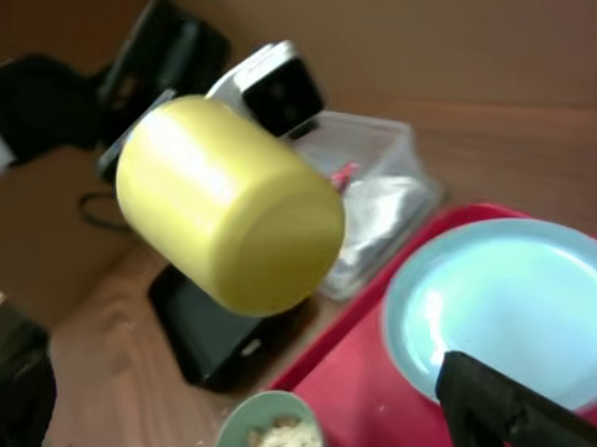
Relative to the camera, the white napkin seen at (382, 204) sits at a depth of 46.4 cm.
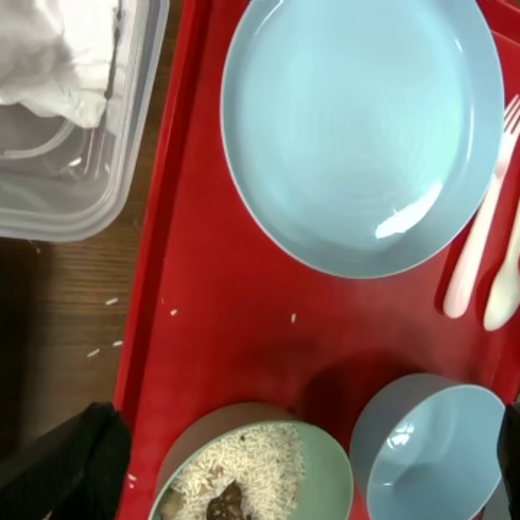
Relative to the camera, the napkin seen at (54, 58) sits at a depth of 18.8 cm.
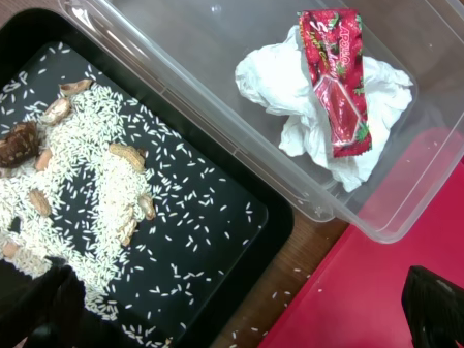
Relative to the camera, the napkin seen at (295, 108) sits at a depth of 28.5 cm.
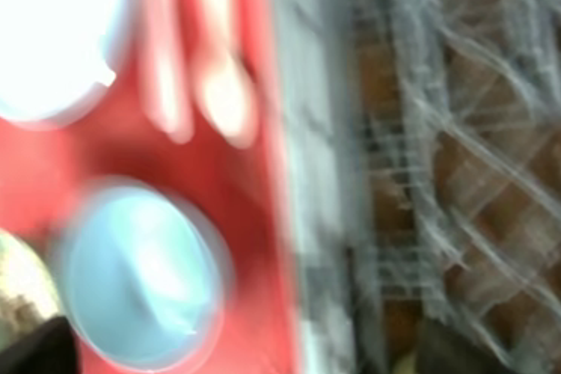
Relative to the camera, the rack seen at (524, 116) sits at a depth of 24.8 cm.
